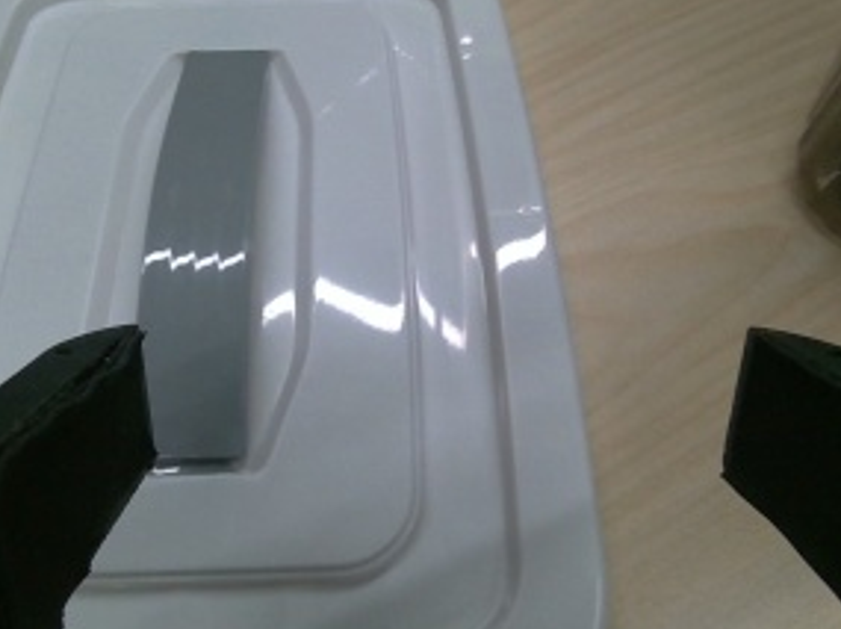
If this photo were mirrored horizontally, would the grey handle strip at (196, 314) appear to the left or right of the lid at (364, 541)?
Right.
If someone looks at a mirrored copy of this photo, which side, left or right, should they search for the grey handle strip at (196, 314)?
Right.
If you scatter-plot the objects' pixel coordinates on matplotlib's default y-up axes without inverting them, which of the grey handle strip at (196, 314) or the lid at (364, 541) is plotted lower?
The grey handle strip.
